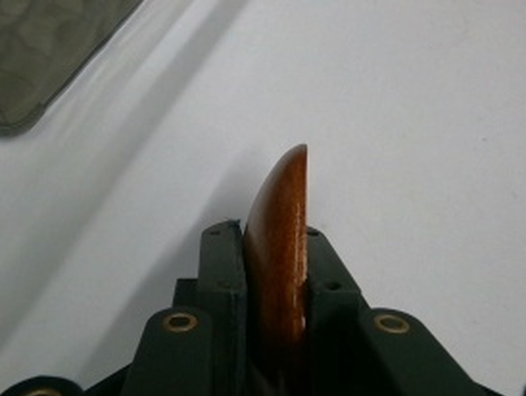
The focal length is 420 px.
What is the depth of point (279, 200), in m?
0.085
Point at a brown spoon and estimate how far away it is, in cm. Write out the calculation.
Position in the image: (277, 225)
Edges: (252, 305), (306, 303)
Size in the image = √((306 − 252)² + (305 − 303)²) = 54 px
Physical size ≈ 1.0 cm
Distance = focal length × physical size / size in the image = 420 × 1.0 / 54 = 7.8 cm
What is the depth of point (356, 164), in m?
0.136
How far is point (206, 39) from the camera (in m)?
0.149
